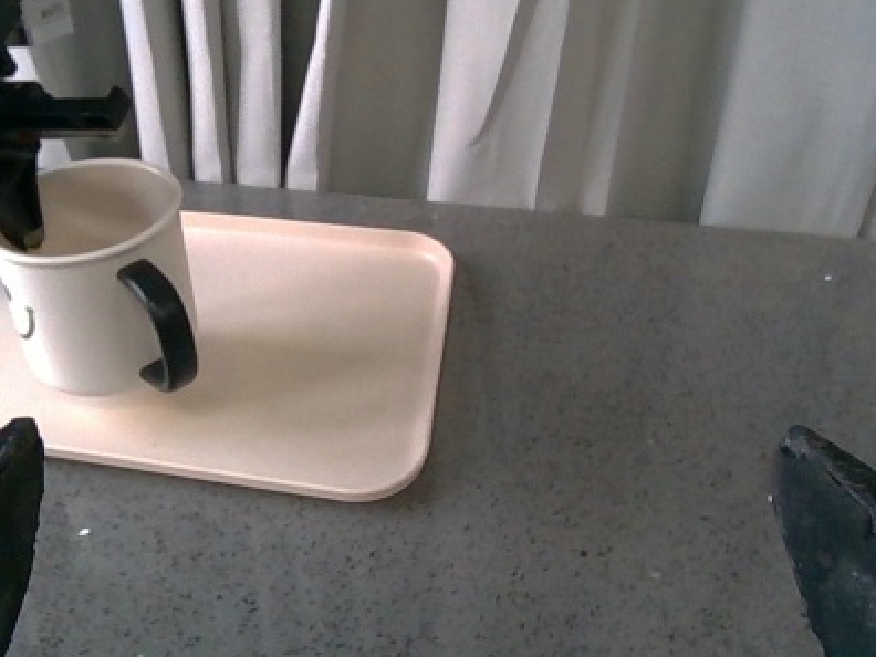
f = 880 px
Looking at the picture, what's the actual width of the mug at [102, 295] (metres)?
0.083 metres
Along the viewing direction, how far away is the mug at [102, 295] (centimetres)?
Close to 38.8 centimetres.
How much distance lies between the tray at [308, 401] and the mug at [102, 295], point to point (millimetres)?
Close to 130 millimetres.
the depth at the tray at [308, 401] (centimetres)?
About 46.2 centimetres.
